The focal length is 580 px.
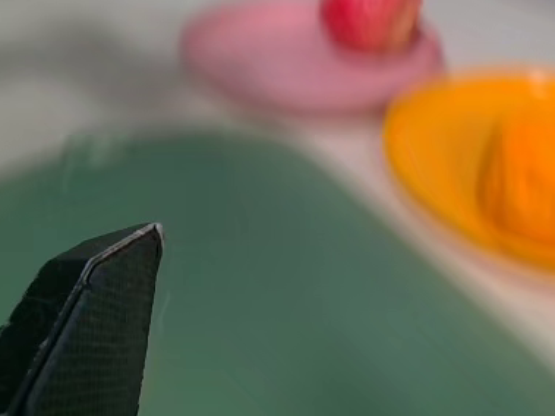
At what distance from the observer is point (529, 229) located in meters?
0.277

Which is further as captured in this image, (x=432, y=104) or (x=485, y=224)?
(x=432, y=104)

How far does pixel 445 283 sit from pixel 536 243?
51mm

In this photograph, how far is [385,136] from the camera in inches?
13.78

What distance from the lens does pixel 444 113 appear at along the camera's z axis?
1.227ft

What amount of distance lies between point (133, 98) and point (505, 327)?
28.0cm

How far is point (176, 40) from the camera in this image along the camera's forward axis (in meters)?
0.476

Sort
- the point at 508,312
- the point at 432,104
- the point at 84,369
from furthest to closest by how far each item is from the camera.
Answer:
1. the point at 432,104
2. the point at 508,312
3. the point at 84,369

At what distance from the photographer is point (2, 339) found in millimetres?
65

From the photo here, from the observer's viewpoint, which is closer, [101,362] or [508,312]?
[101,362]

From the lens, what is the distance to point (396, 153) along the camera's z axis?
33.5cm

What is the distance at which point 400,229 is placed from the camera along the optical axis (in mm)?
292

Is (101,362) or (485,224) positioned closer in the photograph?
(101,362)

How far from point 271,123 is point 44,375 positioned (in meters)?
0.318

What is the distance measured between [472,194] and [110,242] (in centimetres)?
25.8

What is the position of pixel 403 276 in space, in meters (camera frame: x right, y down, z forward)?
(0.059, 0.032, 0.267)

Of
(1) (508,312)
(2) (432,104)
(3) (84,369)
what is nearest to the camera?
(3) (84,369)

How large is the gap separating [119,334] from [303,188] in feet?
0.799

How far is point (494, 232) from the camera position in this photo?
0.923 ft

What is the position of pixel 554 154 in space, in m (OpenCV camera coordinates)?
(0.144, -0.028, 0.293)

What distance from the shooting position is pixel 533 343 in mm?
236

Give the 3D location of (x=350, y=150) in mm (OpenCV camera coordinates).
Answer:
(45, -35, 349)

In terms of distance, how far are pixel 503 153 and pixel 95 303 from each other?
27.3 cm
